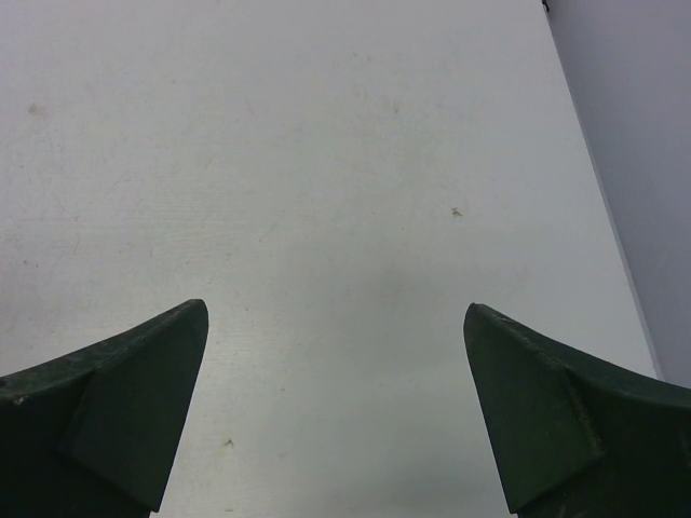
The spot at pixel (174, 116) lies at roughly 17.8 in from the camera.
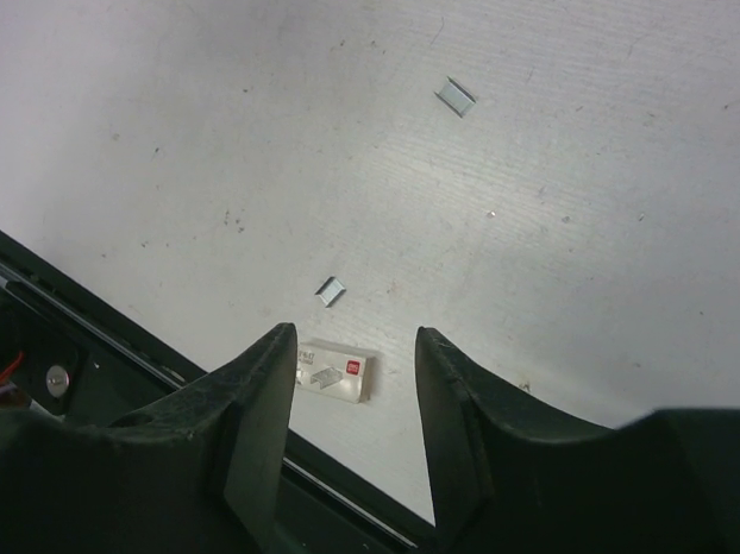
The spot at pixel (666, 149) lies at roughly 9.9 in from the camera.
